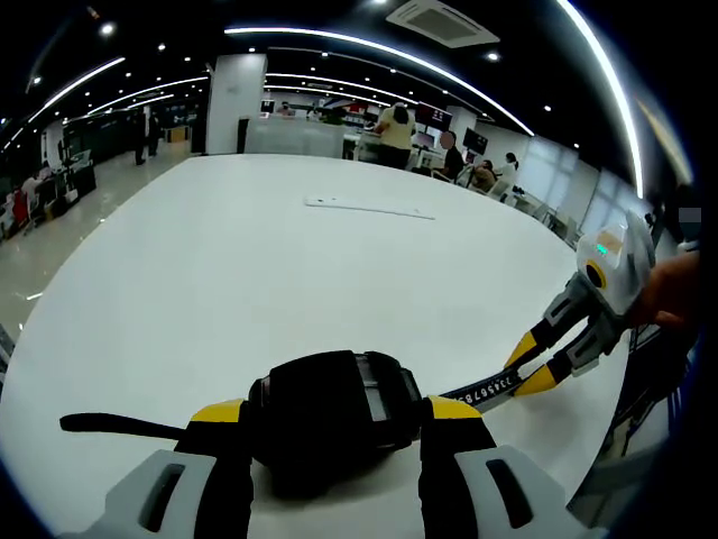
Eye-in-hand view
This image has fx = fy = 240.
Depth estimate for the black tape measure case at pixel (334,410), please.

7.3 centimetres

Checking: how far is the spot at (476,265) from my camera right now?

38.0 centimetres

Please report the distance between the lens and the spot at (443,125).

299.9 centimetres

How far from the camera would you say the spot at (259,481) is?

10.2 centimetres

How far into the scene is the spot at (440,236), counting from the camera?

44.0 centimetres

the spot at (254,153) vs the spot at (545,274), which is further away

the spot at (254,153)

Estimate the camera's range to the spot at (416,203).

58.8 centimetres

